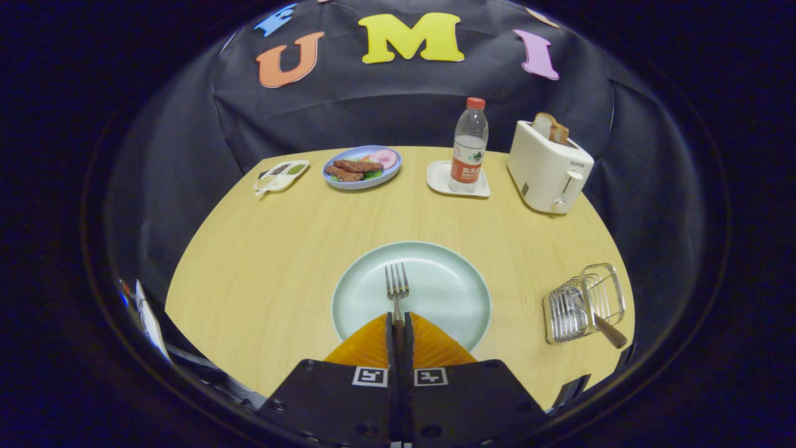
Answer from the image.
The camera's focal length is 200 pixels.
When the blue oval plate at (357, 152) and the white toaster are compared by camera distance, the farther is the blue oval plate.
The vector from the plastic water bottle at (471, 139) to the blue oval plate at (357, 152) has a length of 36.0 centimeters.
